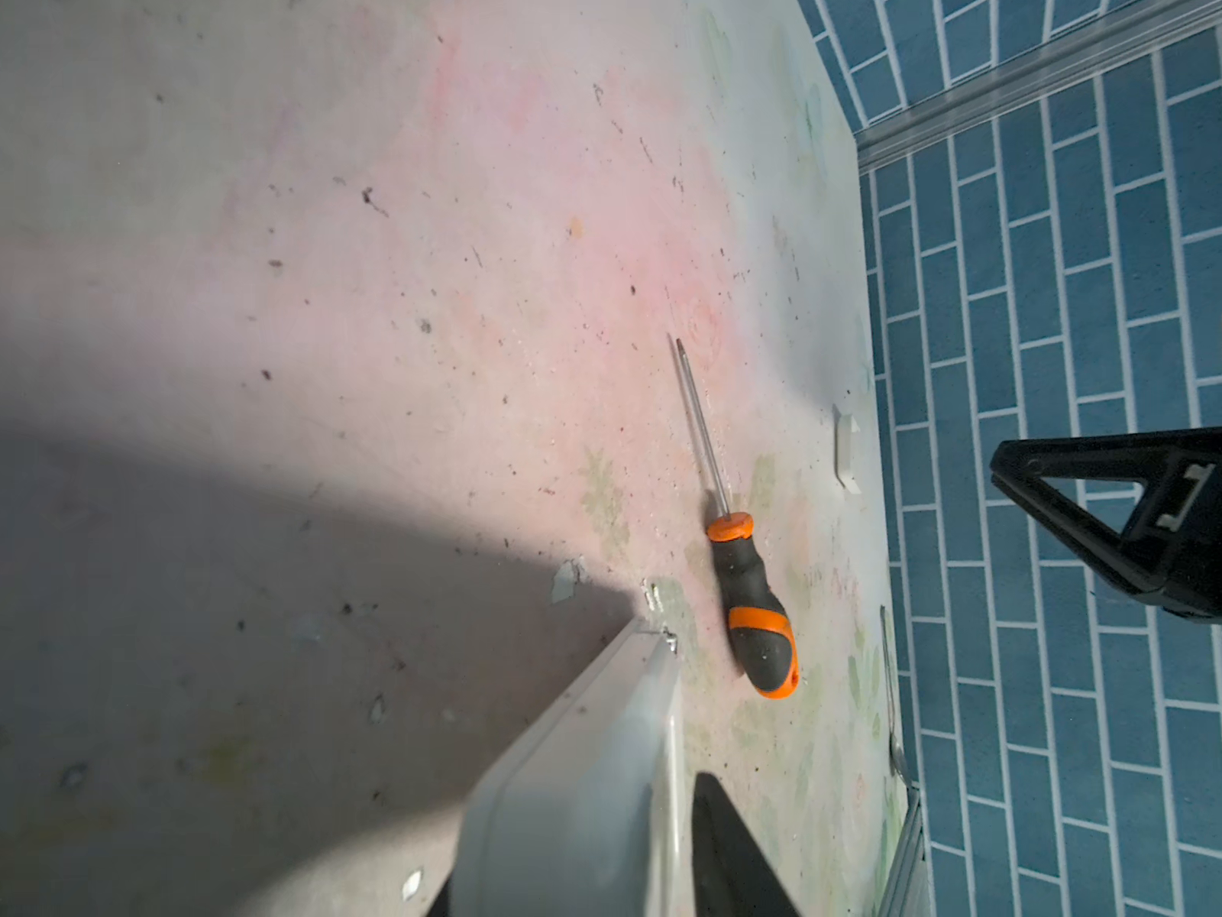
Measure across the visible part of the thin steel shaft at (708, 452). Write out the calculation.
Actual size ≈ 7.3 cm
Edge pixels: (679, 339), (725, 516)
Apparent size = sqrt((725 - 679)^2 + (516 - 339)^2) = 183 px
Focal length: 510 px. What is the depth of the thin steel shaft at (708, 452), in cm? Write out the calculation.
Depth = focal length * actual size / apparent size = 510 * 7.3 / 183 = 20.3 cm
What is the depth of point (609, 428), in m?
0.173
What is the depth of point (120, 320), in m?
0.078
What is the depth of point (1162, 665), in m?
0.491
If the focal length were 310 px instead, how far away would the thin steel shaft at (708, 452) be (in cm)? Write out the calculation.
Depth = focal length * actual size / apparent size = 310 * 7.3 / 183 = 12.4 cm
